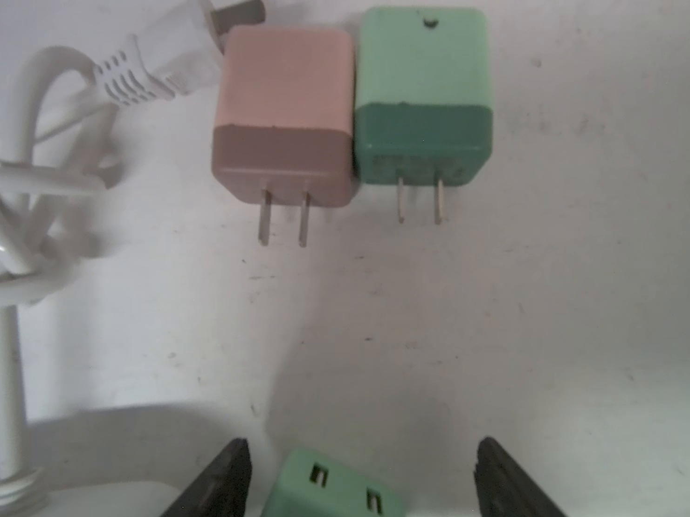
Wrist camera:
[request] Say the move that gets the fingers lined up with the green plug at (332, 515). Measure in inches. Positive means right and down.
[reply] -0.3, +0.1
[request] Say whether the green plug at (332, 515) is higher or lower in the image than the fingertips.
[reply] lower
